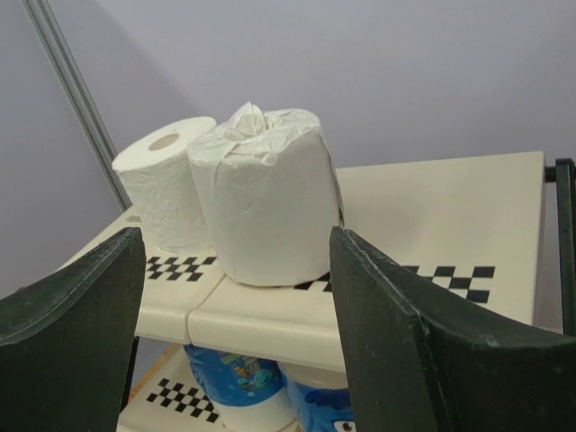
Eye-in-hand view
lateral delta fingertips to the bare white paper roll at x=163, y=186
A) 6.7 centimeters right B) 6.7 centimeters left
B)
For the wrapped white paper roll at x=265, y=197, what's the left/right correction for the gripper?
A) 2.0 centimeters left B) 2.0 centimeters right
B)
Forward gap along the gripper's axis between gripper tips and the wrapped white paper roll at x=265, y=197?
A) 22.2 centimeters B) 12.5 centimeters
B)
